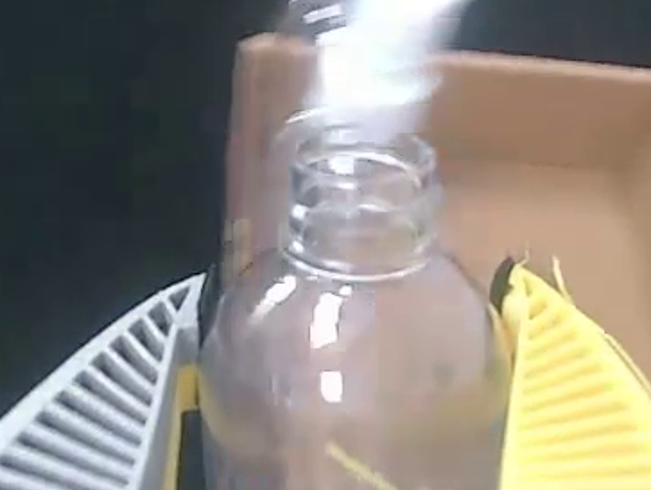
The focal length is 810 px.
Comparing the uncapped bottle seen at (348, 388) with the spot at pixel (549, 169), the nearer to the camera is the uncapped bottle seen at (348, 388).
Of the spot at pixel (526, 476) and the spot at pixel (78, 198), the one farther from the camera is the spot at pixel (78, 198).
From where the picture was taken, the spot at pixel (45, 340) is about 25.5 cm away.
